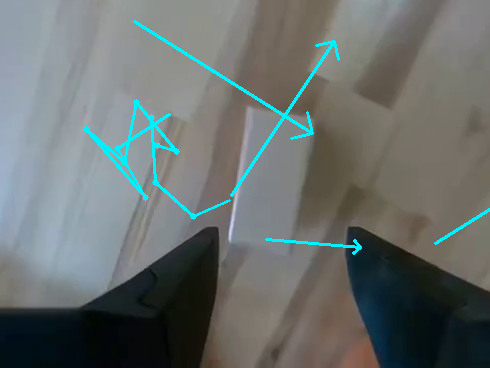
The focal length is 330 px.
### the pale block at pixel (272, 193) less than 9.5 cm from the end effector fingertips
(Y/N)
Y

